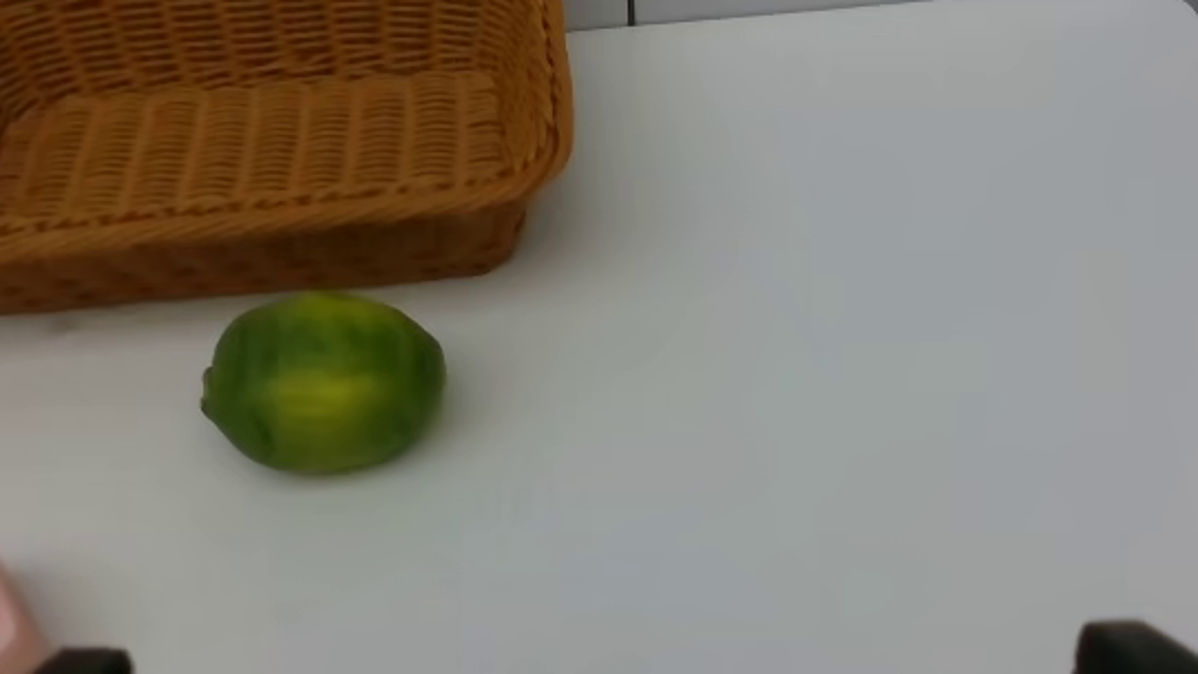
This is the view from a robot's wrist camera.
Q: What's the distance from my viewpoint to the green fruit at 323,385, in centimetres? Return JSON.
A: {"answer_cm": 45.3}
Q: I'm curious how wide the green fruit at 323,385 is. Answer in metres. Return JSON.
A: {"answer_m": 0.084}
